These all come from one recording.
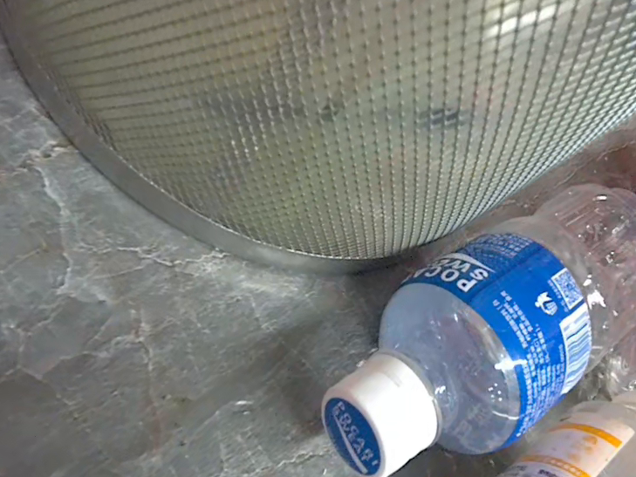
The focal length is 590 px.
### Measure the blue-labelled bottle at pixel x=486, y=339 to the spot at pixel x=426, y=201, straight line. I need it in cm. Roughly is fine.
4 centimetres

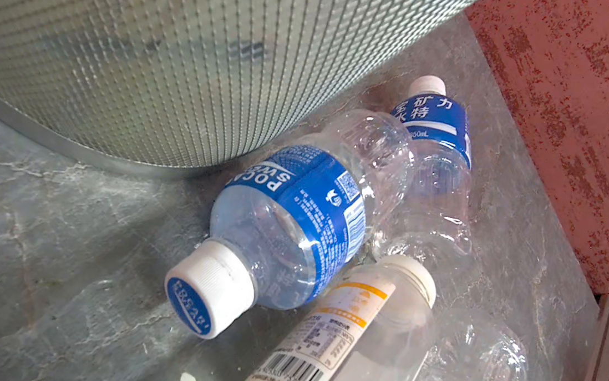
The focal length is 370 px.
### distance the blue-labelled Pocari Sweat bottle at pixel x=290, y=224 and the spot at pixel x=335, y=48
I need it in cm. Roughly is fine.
6 centimetres

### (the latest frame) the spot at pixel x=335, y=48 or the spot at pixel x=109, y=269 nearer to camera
the spot at pixel x=335, y=48

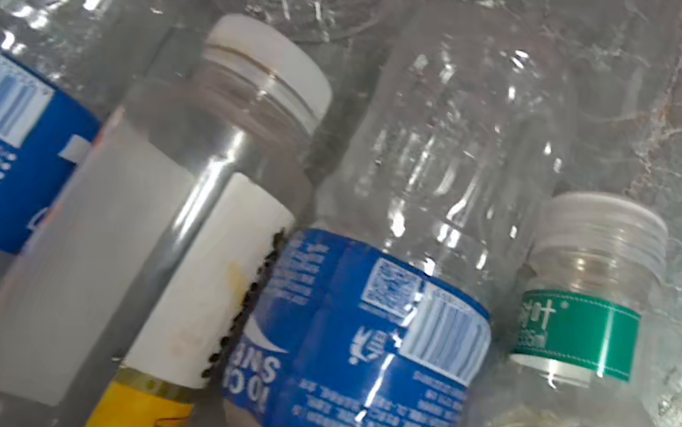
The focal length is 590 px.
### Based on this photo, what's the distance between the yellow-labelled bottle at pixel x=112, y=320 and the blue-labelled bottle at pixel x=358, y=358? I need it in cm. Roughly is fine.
6 centimetres

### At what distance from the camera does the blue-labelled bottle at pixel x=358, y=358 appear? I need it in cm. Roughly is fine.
14 centimetres

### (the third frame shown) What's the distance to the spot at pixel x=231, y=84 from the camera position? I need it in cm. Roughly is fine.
18 centimetres

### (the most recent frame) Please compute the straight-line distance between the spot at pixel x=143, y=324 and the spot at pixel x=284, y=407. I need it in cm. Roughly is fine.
5 centimetres

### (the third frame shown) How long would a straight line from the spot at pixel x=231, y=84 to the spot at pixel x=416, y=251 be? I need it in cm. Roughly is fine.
7 centimetres

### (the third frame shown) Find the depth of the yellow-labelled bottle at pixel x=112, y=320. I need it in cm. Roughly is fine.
16 centimetres

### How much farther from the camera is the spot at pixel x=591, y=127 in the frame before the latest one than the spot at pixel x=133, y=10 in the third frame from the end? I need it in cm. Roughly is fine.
45 centimetres

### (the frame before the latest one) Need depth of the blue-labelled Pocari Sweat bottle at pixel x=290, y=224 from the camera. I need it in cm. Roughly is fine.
15 centimetres

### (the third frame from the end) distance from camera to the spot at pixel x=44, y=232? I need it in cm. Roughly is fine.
19 centimetres

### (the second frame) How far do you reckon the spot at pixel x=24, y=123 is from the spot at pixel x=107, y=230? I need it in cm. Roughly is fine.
5 centimetres

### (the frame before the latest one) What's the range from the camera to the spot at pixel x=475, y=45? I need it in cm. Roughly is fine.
59 centimetres

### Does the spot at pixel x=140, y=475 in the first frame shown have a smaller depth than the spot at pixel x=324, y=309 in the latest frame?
no

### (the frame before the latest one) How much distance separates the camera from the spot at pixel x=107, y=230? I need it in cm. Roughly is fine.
16 centimetres

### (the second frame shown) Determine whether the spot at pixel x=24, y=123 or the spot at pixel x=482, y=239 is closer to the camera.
the spot at pixel x=24, y=123

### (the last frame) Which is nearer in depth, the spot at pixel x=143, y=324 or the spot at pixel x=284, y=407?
the spot at pixel x=284, y=407

